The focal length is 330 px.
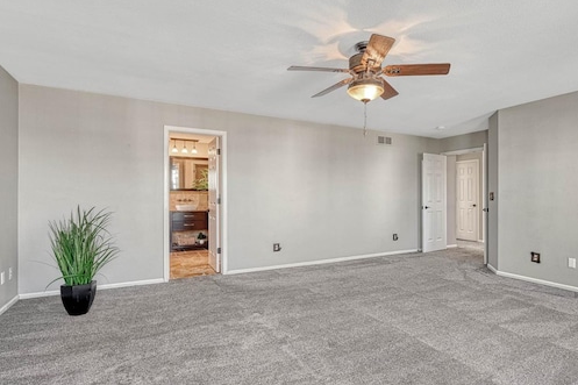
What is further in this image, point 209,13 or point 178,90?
point 178,90

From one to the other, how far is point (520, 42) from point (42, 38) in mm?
3929

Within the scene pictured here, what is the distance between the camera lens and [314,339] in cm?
275

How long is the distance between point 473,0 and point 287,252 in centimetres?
429

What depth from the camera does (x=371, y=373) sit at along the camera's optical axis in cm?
218

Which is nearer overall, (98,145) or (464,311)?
(464,311)

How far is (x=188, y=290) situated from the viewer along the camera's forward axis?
430 centimetres

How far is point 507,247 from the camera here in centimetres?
462

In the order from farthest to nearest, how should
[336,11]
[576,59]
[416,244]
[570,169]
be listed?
[416,244]
[570,169]
[576,59]
[336,11]

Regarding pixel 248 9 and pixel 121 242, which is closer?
pixel 248 9

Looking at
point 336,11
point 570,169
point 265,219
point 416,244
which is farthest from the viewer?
point 416,244

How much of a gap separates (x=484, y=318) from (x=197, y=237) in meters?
5.75

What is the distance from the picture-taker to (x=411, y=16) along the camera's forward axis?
228 cm

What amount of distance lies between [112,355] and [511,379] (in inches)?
112

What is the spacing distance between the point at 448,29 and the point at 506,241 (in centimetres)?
358

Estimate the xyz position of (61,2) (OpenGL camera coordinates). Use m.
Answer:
(-1.48, 1.24, -2.32)

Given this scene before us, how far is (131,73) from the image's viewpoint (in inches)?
144

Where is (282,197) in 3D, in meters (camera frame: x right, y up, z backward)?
(-0.09, -0.08, -5.50)

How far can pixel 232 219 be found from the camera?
16.8 ft

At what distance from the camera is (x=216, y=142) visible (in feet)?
17.3

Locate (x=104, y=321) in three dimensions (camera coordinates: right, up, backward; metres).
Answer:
(-1.74, -1.23, -3.29)

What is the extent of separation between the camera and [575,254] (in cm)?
385

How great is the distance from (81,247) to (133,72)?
6.14ft
